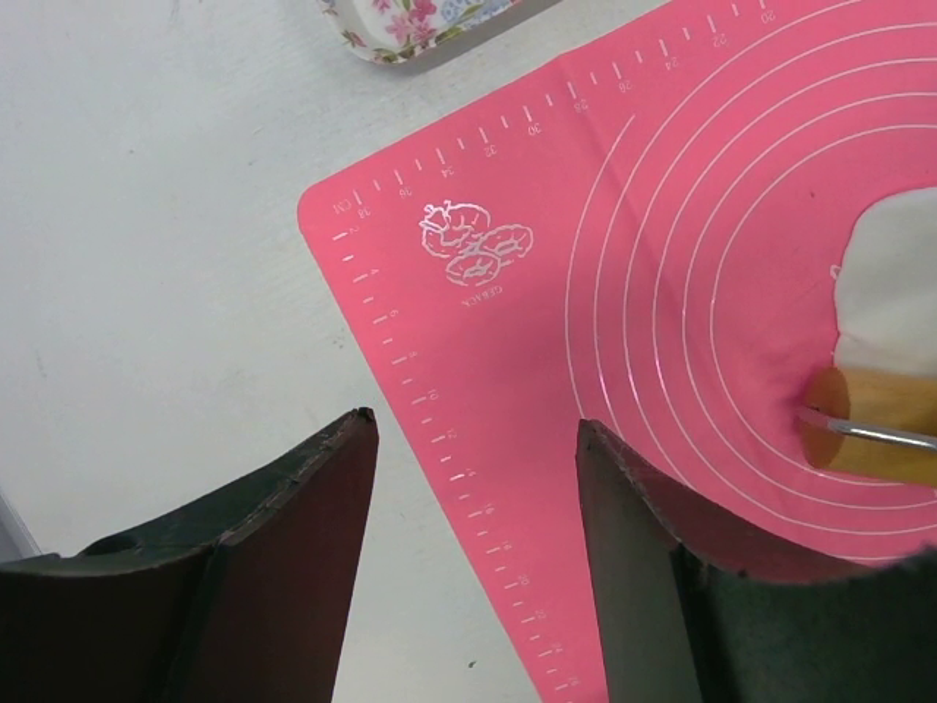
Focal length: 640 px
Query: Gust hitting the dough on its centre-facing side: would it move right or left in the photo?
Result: Right
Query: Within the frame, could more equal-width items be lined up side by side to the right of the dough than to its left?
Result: No
